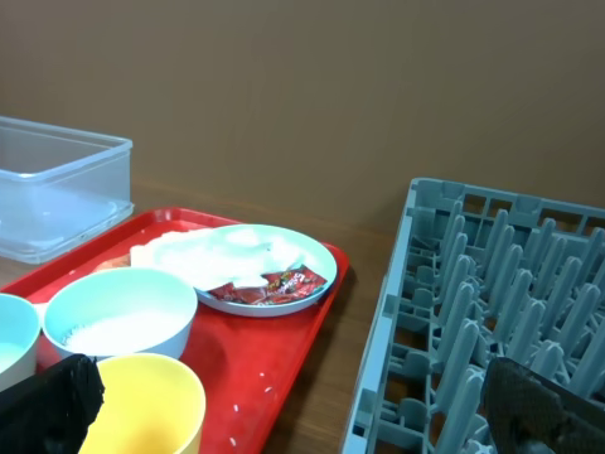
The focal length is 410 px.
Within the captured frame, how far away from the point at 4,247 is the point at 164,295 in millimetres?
251

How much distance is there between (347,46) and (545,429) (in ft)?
1.796

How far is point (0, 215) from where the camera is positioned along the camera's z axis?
0.459 meters

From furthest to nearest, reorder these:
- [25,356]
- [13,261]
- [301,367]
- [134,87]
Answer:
[134,87], [13,261], [301,367], [25,356]

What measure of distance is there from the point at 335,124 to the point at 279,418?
16.33 inches

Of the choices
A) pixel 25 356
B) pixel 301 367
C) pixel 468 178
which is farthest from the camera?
pixel 468 178

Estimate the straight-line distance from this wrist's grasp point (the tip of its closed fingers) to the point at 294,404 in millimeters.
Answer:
250

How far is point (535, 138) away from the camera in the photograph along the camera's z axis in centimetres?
52.3

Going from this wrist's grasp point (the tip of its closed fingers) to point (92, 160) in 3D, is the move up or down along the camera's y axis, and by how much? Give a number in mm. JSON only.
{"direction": "up", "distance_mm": 117}

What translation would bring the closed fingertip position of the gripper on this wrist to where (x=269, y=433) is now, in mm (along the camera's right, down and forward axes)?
(-20, 109, 189)

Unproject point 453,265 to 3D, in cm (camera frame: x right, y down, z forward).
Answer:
(15.6, 4.0, 43.0)

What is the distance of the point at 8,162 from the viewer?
648 mm

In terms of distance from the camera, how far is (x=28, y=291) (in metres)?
0.404

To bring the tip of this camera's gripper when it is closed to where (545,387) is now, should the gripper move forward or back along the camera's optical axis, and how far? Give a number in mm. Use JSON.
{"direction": "back", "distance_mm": 19}

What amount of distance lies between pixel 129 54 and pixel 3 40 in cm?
28.2

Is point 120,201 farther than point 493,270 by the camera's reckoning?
Yes

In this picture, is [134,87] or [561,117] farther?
[134,87]

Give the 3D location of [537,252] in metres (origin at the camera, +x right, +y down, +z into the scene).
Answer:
(0.290, 0.032, 0.512)

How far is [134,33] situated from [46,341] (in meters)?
0.504

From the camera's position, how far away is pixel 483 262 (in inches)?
20.89

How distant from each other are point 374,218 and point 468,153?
0.530 ft

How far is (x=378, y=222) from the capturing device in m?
0.633

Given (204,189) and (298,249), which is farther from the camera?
(204,189)

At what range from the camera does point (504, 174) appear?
551 mm

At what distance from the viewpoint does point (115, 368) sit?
22.6 centimetres

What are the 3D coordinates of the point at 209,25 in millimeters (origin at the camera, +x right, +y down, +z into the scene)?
(-136, -296, 593)

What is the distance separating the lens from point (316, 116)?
1.964 feet
